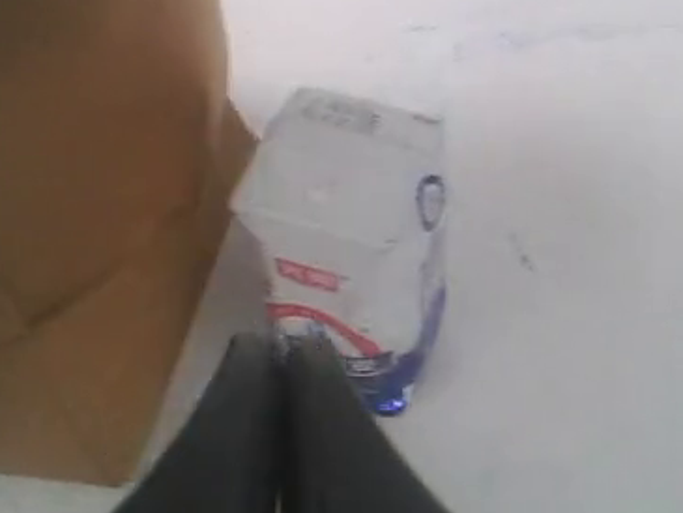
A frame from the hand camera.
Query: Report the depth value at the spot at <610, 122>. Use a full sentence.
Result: The spot at <610, 122> has a depth from the camera of 36.1 cm.
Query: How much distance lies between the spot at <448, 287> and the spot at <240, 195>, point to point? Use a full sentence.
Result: As the crow flies, the spot at <448, 287> to the spot at <240, 195> is 12.0 cm.
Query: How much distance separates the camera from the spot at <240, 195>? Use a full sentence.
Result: Judging by eye, the spot at <240, 195> is 23.0 cm from the camera.
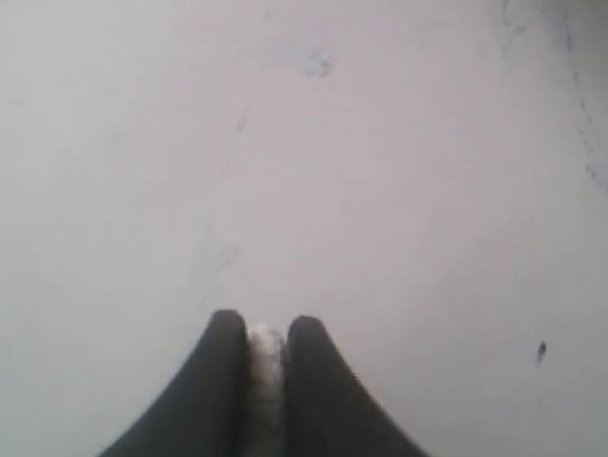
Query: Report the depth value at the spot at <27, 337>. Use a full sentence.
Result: The spot at <27, 337> has a depth from the camera of 18.7 cm.
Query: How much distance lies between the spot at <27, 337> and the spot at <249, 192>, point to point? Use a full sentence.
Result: As the crow flies, the spot at <27, 337> to the spot at <249, 192> is 7.9 cm.
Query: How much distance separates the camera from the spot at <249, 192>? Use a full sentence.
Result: Judging by eye, the spot at <249, 192> is 17.8 cm from the camera.
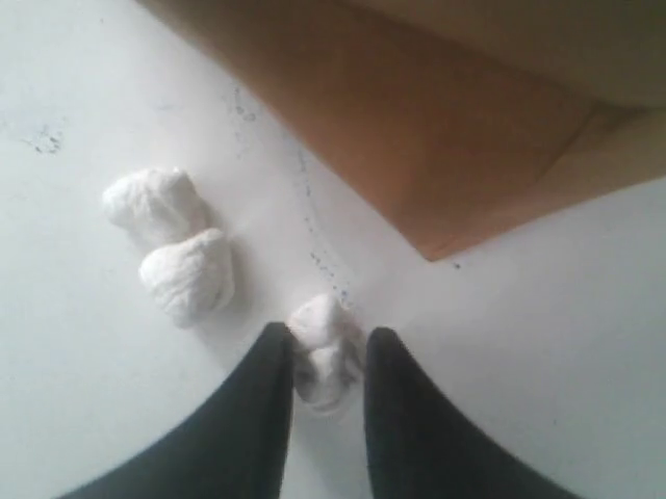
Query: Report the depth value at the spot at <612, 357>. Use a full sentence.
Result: The spot at <612, 357> has a depth from the camera of 13.6 cm.
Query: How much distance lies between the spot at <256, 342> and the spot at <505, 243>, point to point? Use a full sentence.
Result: As the crow flies, the spot at <256, 342> to the spot at <505, 243> is 7.2 cm.
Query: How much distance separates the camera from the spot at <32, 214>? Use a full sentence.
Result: Judging by eye, the spot at <32, 214> is 13.0 cm from the camera.
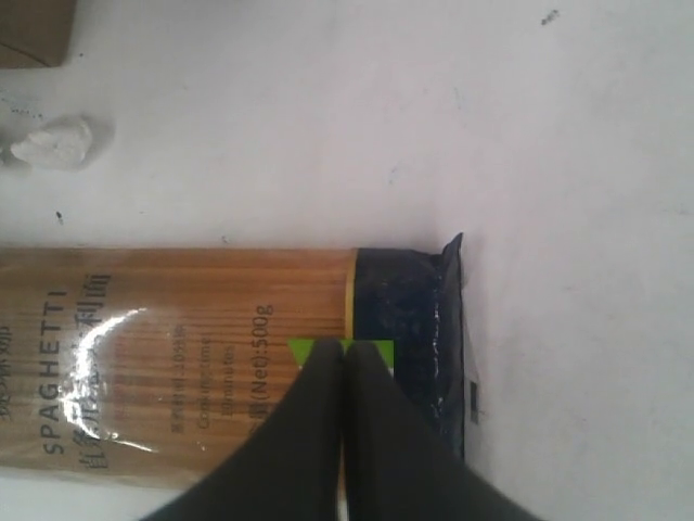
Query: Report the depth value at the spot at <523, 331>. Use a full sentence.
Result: The spot at <523, 331> has a depth from the camera of 19.9 cm.
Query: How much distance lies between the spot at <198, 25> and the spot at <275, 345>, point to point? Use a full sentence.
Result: As the crow flies, the spot at <198, 25> to the spot at <275, 345> is 13.3 cm.
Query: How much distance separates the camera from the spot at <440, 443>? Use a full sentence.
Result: Judging by eye, the spot at <440, 443> is 8.0 cm from the camera.
